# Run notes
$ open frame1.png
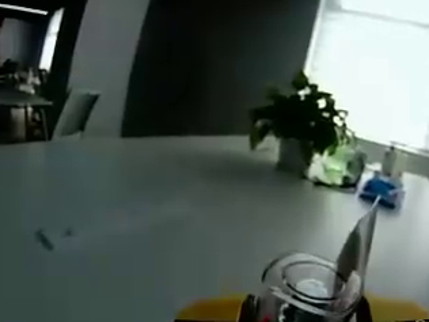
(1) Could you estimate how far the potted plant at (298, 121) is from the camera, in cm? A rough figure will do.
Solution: 101 cm.
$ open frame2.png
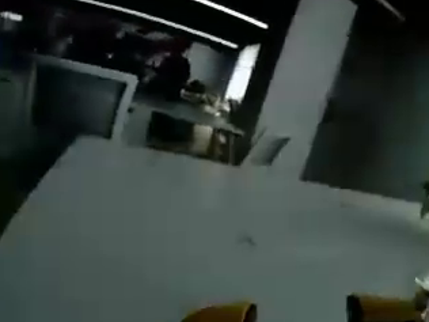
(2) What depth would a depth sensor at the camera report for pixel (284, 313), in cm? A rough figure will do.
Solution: 35 cm.
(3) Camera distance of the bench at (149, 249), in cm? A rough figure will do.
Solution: 44 cm.
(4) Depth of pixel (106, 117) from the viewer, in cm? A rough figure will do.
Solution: 108 cm.
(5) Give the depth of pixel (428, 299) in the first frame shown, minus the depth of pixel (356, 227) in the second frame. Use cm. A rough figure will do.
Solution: -48 cm.
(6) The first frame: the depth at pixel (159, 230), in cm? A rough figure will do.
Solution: 46 cm.
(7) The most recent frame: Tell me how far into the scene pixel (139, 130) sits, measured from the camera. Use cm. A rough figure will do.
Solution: 234 cm.
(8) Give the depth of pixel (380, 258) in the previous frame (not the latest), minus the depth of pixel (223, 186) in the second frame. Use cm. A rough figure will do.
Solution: -41 cm.
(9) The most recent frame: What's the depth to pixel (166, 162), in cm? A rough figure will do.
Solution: 93 cm.
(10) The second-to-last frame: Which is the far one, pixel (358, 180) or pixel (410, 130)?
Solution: Pixel (410, 130).
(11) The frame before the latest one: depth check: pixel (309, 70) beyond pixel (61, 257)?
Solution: Yes.
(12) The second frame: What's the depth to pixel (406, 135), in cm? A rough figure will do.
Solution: 252 cm.
